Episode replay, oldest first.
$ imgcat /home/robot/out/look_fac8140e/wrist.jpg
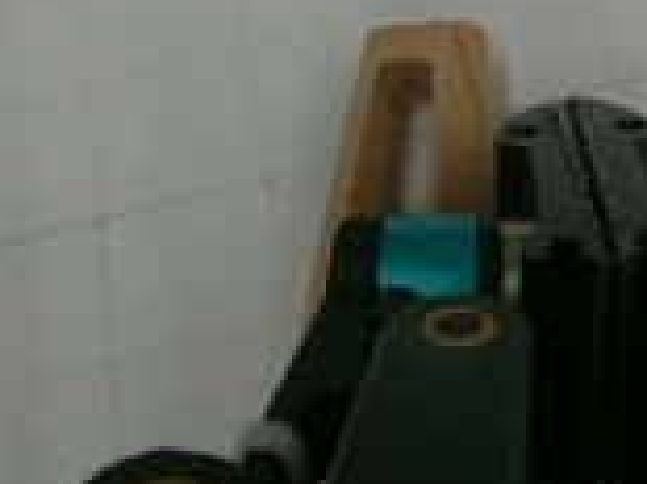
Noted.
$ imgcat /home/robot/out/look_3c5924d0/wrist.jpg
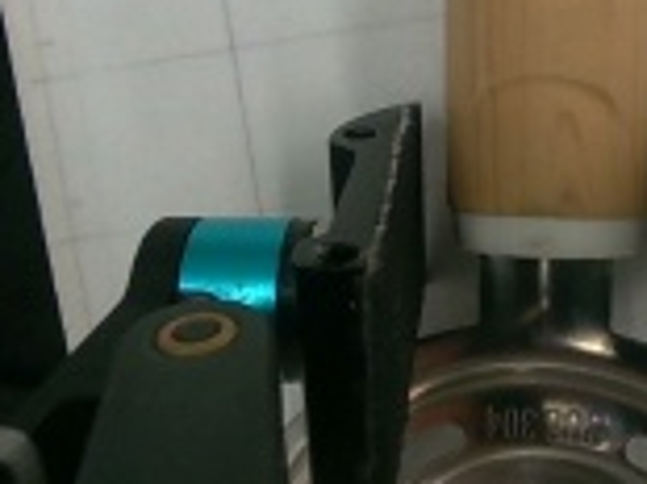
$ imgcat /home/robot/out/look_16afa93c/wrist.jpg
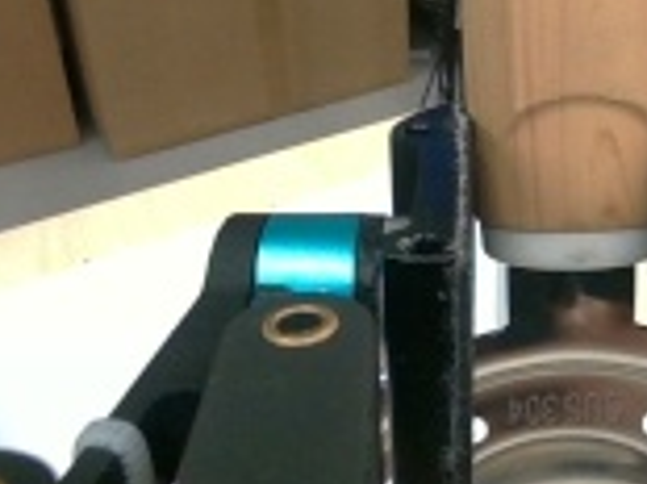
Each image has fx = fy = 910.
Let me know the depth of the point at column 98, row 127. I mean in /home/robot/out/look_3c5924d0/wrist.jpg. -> 118 millimeters
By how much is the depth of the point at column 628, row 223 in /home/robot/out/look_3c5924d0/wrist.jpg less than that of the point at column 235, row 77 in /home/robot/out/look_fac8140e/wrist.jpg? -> 44 millimeters
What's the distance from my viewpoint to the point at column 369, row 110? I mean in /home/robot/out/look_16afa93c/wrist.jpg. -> 2184 millimeters
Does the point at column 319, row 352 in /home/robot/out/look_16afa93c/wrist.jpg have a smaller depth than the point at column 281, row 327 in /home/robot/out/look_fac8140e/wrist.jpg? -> yes
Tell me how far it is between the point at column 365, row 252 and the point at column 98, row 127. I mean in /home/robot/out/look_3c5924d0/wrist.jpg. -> 59 millimeters
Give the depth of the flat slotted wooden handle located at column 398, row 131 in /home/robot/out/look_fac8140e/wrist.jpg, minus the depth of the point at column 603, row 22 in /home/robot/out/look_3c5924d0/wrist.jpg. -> 25 millimeters
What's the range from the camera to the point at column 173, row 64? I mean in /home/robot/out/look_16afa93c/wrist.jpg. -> 1964 millimeters
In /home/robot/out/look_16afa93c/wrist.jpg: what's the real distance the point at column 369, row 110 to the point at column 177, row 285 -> 1641 millimeters
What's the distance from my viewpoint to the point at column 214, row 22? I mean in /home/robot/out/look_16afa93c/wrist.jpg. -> 1956 millimeters
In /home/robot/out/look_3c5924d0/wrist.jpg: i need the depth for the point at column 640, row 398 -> 84 millimeters
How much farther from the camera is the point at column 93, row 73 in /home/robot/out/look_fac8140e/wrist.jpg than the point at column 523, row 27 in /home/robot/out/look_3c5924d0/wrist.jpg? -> 52 millimeters
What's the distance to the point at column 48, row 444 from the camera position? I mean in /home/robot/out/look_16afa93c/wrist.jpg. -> 497 millimeters
